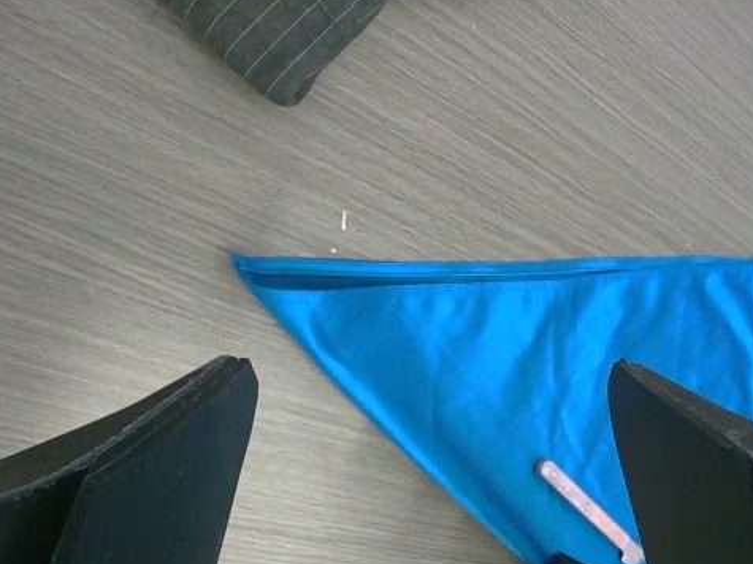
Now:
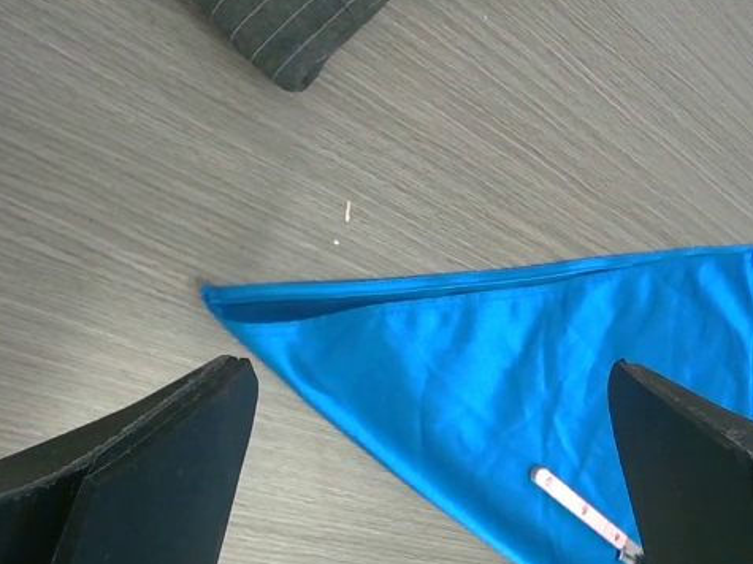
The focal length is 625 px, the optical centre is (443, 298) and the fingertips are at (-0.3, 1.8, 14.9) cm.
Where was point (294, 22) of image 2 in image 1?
[284, 40]
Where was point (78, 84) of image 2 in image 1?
[80, 106]
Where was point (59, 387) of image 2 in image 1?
[69, 397]
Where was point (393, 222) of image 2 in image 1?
[389, 229]
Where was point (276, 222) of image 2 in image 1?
[274, 232]
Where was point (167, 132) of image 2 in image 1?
[166, 149]
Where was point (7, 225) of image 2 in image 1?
[15, 243]
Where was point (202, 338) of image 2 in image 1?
[204, 346]
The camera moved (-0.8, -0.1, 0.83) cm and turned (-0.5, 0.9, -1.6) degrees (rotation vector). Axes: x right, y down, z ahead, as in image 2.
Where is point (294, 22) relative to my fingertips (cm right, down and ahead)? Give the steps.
Same point in image 1: (284, 40)
Lens distortion: small
With the camera's turn undone = (284, 40) rotated by (0.5, -0.9, 1.6) degrees = (280, 28)
Parallax in x = 280 - 294 = -14 px
Pixels from centre = 280 - 443 = -163 px
Depth = (focal length * move right - pixels from centre * move ahead) / parallax = (625 * (-0.8) - (-163) * 0.83) / (-14) = (-500 - (-135.29)) / (-14) = -364.71 / (-14) = 26.1 cm
Right of the camera = (x - centre x) * depth / focal length = (294 - 443) * 26.1 / 625 = -6.2 cm
Down from the camera = (y - centre y) * depth / focal length = (22 - 298) * 26.1 / 625 = -11.5 cm
From the fingertips = (right, down, depth) - fingertips = (-6.2, -11.5, 26.1) - (-0.3, 1.8, 14.9) = (-5.9, -13.3, 11.2) cm
Between the fingers? no
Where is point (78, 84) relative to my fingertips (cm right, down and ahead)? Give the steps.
Same point in image 1: (80, 106)
Lens distortion: small
With the camera's turn undone = (80, 106) rotated by (0.5, -0.9, 1.6) degrees = (71, 88)
Parallax in x = 71 - 78 = -7 px, too small to triangulate
Depth by eye: about 26.2 cm
Right of the camera: about -15.5 cm
Down from the camera: about -9.1 cm
From the fingertips = (right, down, depth) - fingertips = (-15.5, -9.1, 26.2) - (-0.3, 1.8, 14.9) = (-15.2, -10.9, 11.3) cm
Between the fingers? no
